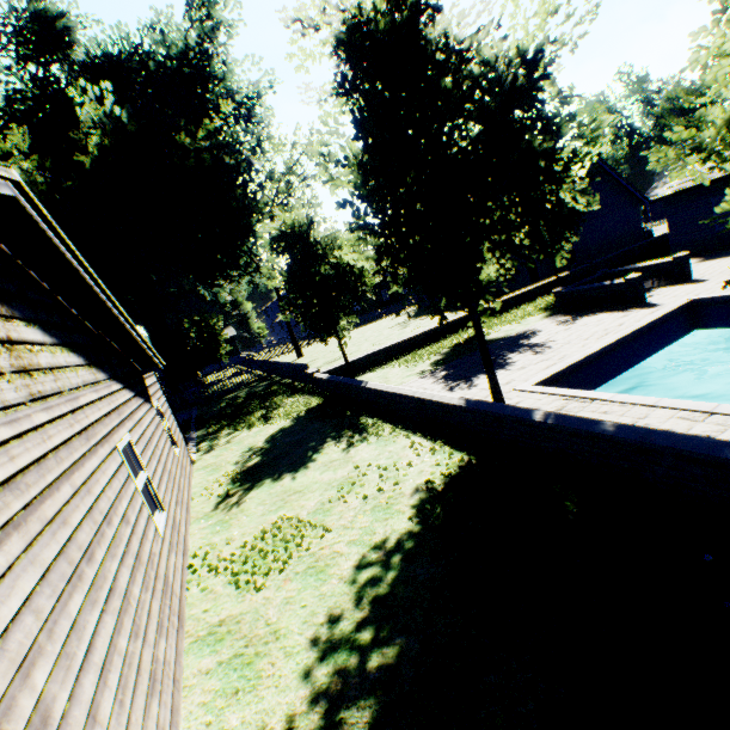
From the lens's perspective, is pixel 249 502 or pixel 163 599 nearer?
pixel 163 599

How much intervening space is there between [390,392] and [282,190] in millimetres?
28859

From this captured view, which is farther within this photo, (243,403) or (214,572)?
(243,403)

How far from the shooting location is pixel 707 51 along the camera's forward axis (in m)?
3.69

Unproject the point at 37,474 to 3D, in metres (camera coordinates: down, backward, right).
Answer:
(0.92, -3.25, -2.75)

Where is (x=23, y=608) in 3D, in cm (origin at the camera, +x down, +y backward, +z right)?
(154, -242, -215)

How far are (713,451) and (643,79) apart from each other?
107 meters

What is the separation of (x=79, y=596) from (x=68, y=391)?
2.63 metres

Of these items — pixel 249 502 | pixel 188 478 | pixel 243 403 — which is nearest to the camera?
pixel 249 502

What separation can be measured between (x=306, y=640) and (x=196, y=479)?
27.0ft

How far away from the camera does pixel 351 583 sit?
4.99 metres

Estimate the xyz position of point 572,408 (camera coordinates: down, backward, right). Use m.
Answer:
(0.88, -7.72, 4.25)

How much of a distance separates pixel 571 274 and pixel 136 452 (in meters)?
26.0

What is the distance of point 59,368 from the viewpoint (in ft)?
15.6

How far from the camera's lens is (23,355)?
3943 mm

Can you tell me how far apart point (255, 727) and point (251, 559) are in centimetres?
287

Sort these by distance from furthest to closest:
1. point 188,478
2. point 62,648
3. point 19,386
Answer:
1. point 188,478
2. point 19,386
3. point 62,648

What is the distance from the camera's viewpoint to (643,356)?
1148cm

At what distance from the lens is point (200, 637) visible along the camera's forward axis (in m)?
4.97

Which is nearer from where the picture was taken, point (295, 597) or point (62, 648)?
point (62, 648)

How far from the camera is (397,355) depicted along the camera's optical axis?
19703 mm

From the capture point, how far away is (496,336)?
16.9m

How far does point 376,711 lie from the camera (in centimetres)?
334
